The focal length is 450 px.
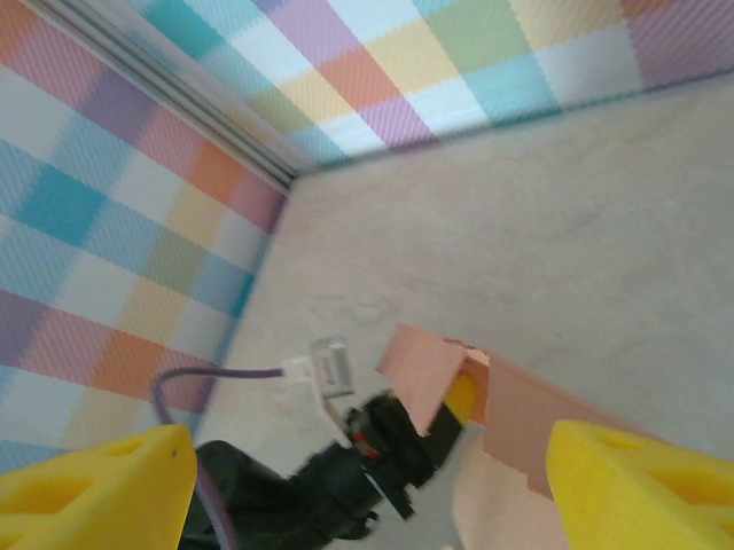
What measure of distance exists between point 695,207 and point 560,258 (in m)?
0.116

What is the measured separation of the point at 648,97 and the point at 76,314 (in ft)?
2.481

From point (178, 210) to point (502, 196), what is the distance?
1.690 feet

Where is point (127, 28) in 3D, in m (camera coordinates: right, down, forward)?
(-0.335, -0.357, 0.639)

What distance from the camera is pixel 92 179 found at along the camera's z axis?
646 millimetres

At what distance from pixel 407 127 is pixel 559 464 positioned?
2.024ft

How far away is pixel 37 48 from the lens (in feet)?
1.962

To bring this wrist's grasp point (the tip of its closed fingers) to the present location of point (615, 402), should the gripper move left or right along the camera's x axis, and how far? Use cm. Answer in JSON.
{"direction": "right", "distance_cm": 20.2}

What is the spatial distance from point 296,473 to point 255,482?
0.059 metres

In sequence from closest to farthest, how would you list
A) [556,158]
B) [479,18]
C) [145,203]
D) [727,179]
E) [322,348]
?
1. [322,348]
2. [727,179]
3. [479,18]
4. [556,158]
5. [145,203]

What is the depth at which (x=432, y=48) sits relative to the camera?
0.512 metres

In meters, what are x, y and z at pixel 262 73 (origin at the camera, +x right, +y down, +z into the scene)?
(-0.143, -0.291, 0.643)

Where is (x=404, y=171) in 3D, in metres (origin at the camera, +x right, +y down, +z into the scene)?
(0.062, -0.153, 0.654)

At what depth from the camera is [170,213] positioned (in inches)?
28.76

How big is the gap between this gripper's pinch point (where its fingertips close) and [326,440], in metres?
0.467

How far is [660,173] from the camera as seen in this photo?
1.362 feet

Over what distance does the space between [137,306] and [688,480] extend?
2.422 ft

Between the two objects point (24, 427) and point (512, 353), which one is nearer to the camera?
point (512, 353)

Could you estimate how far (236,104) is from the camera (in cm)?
73.3

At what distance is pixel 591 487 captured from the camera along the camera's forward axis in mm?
77

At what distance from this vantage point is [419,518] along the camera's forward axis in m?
0.420

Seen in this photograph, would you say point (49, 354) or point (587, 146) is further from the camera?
point (49, 354)

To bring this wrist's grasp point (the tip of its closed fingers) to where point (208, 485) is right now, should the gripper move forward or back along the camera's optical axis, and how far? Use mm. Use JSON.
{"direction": "forward", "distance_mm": 175}

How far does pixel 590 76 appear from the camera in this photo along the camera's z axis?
0.480 meters

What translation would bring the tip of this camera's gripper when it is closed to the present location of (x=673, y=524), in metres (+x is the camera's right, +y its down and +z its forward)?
(0.038, -0.003, -0.036)

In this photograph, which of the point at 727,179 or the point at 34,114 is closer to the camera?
the point at 727,179

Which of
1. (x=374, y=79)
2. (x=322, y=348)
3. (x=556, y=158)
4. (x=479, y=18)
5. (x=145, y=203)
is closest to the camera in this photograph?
(x=322, y=348)
